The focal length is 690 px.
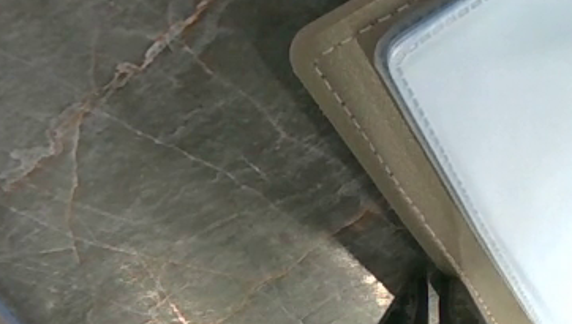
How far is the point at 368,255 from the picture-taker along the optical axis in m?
0.136

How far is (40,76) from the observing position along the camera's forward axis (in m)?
0.105

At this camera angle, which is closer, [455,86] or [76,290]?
[455,86]

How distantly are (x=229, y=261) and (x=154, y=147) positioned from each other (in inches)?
1.17

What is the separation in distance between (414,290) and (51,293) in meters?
0.066

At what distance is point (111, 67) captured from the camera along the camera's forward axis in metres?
0.105

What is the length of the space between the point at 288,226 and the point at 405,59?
4.3cm

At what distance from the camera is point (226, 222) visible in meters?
0.127

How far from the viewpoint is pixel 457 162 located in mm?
113

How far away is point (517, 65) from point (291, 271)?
61mm

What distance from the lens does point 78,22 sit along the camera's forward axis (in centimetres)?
10.1

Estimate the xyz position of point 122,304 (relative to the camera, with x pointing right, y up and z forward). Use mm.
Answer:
(-30, -27, 138)

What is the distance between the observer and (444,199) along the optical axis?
12.1 centimetres

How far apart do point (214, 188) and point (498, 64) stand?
5.2 cm

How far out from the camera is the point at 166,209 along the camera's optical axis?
12.4cm

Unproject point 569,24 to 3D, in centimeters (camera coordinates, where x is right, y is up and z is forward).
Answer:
(4.2, 2.1, 9.8)

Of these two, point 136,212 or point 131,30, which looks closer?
point 131,30

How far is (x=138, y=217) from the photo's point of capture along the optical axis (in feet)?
0.407

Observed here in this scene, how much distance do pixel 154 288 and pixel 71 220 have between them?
2.2 cm

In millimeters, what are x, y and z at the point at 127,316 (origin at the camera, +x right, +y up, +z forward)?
(-30, -30, 141)

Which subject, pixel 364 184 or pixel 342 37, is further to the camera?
pixel 364 184
